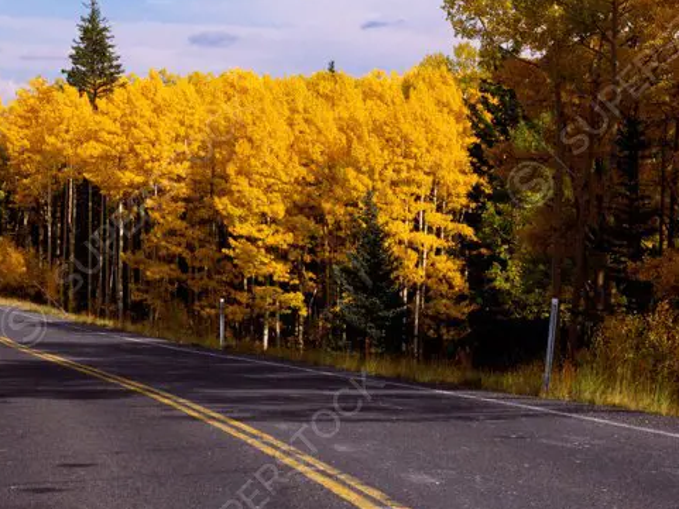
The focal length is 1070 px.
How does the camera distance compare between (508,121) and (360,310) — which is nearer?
(360,310)

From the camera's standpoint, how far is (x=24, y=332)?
1362 inches

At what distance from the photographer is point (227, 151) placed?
4717cm

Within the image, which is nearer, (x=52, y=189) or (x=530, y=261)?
(x=530, y=261)

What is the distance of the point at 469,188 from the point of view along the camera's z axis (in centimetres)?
3877

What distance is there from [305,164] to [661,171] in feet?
49.4

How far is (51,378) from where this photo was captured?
1909cm

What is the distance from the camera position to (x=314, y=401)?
14.9 m

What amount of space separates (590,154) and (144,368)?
12.1 m

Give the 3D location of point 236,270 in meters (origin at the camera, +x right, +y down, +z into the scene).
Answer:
(-4.57, 0.69, 47.03)

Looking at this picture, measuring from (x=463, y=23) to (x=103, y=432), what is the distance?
1638cm

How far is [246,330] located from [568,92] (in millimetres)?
30622

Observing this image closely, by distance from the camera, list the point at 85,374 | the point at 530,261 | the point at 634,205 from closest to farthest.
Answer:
the point at 85,374
the point at 634,205
the point at 530,261

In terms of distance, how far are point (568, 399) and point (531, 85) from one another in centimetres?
1205

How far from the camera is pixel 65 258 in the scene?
227 feet

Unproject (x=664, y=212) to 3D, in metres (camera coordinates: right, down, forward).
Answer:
(8.99, -1.15, 30.68)

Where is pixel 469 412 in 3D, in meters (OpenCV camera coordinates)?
(1.61, 1.98, 13.45)

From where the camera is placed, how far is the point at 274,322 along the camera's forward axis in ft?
157

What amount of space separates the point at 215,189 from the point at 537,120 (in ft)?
58.2

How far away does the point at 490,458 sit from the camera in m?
9.92

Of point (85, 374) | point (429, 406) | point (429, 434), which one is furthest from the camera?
point (85, 374)

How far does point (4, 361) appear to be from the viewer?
23283 millimetres

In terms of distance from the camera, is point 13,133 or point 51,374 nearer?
point 51,374
